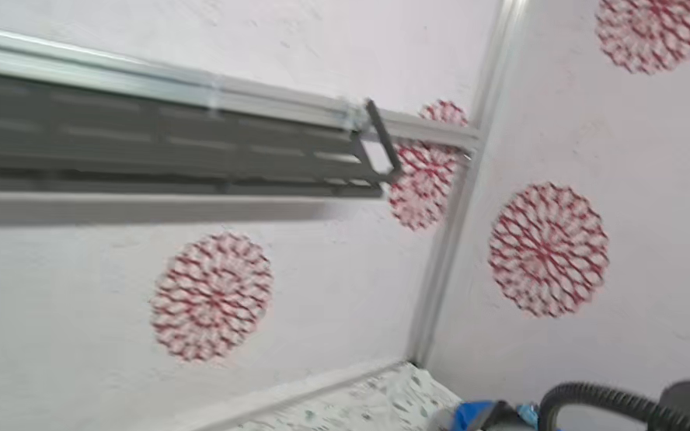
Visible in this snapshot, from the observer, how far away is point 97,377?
1.942ft

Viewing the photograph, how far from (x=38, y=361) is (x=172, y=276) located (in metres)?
0.15

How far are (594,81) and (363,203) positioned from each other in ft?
1.32

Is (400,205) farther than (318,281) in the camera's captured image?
Yes

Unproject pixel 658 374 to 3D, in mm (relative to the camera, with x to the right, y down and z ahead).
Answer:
(474, 225, 726)

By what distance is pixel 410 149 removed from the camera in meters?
0.84

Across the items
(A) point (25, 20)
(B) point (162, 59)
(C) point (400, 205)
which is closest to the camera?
(A) point (25, 20)

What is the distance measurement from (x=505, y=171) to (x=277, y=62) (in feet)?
1.54

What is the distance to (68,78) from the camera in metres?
0.48

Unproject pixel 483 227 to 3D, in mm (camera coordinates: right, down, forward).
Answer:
(260, 24, 956)

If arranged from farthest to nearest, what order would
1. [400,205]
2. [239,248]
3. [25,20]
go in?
[400,205]
[239,248]
[25,20]

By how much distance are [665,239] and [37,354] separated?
2.646 feet

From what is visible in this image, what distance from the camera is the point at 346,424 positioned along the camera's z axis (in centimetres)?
75.1

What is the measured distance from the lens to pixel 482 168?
953 millimetres

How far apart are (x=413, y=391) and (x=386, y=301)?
0.504 ft

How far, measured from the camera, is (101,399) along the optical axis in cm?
60.2

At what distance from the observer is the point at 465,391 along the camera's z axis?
981 millimetres

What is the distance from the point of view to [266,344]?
2.451ft

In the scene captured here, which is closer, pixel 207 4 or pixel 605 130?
pixel 207 4

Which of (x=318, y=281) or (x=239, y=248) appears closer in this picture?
(x=239, y=248)

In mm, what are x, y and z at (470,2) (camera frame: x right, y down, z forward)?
(197, -302, 831)

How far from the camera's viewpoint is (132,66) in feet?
1.70

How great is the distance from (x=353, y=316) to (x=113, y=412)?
14.85 inches
